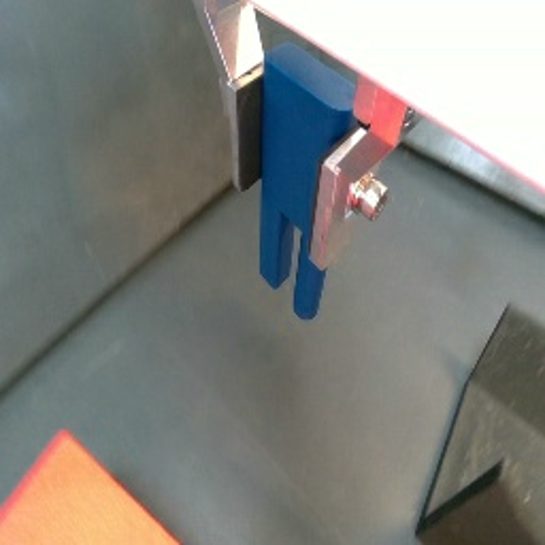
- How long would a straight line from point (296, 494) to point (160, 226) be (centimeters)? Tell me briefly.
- About 16.4 cm apart.
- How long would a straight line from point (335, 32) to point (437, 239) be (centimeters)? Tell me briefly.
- About 22.0 cm apart.
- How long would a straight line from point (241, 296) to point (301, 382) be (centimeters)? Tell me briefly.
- About 6.2 cm apart.
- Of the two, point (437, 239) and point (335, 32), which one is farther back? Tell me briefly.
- Probably point (437, 239).
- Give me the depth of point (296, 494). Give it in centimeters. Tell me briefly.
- About 17.2 cm.
